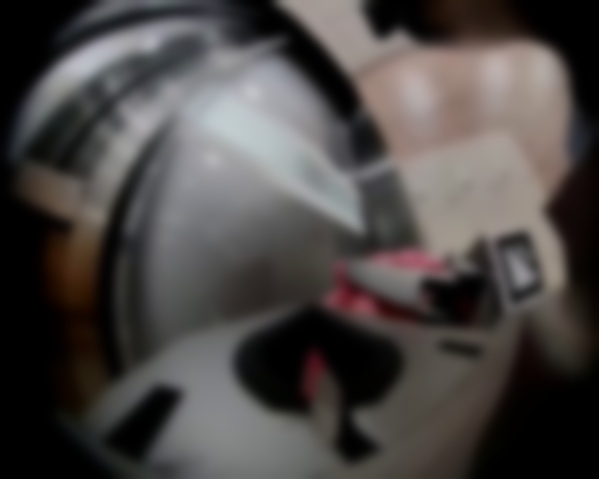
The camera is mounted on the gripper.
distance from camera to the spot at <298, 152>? 0.356 m
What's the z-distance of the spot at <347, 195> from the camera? 0.548 m
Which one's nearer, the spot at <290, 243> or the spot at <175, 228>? the spot at <175, 228>
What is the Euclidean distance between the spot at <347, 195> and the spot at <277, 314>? 0.548 m
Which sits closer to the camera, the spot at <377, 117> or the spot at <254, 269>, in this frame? the spot at <254, 269>
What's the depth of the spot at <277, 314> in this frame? 0.089 m
